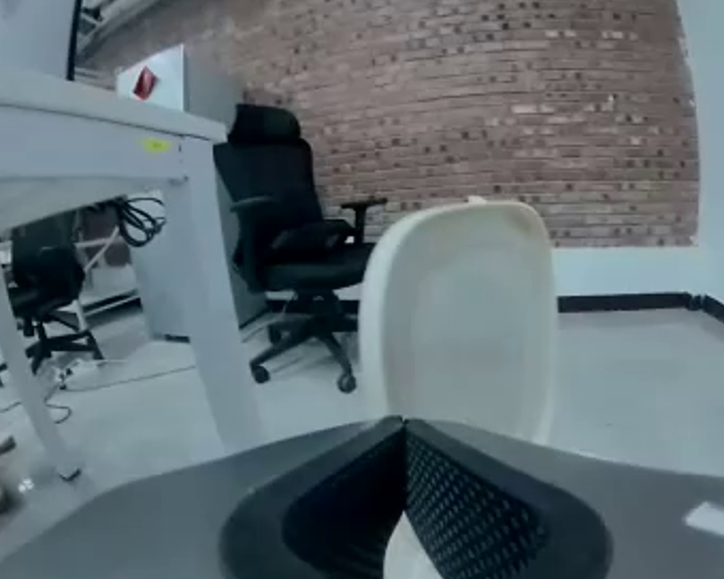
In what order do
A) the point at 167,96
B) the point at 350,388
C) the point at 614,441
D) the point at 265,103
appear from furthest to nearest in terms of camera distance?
the point at 265,103 > the point at 167,96 > the point at 350,388 > the point at 614,441

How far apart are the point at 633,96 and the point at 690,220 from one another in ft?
2.454

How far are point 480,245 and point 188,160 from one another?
34.0 centimetres

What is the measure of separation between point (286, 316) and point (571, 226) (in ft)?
5.540

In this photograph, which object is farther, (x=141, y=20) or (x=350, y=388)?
(x=141, y=20)

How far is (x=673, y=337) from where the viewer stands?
1062mm

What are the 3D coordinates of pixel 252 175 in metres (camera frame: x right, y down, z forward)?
(-0.470, -0.474, 1.281)

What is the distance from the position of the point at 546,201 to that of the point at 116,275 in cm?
334.4

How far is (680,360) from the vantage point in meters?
0.901

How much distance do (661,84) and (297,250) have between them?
2.023 metres

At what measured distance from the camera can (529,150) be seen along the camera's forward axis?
140.6 centimetres

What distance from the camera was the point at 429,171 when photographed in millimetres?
1601

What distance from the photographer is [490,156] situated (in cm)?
147.9

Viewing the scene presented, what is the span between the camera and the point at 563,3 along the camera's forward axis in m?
1.096

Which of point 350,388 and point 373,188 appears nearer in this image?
point 350,388

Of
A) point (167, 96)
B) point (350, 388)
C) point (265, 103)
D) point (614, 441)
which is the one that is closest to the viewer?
point (614, 441)

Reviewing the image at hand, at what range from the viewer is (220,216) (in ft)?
5.260

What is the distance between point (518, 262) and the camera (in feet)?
0.721

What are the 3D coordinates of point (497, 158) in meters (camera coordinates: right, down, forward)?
(0.690, -0.674, 1.471)

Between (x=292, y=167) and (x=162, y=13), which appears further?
(x=162, y=13)

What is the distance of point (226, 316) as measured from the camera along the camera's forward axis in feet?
1.367

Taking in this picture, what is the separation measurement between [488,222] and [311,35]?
2.032 metres

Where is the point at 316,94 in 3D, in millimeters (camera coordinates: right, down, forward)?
(-285, -1121, 1663)
